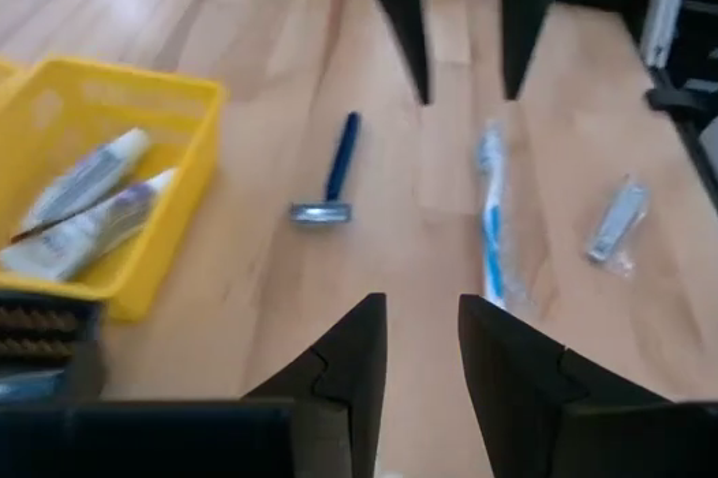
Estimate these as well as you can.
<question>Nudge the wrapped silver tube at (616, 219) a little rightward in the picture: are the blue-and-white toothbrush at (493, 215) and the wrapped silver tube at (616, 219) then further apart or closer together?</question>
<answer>further apart</answer>
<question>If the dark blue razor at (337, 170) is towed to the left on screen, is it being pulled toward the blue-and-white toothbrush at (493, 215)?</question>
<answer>no</answer>
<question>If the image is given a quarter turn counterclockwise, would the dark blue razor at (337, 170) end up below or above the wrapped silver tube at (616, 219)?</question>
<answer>below</answer>
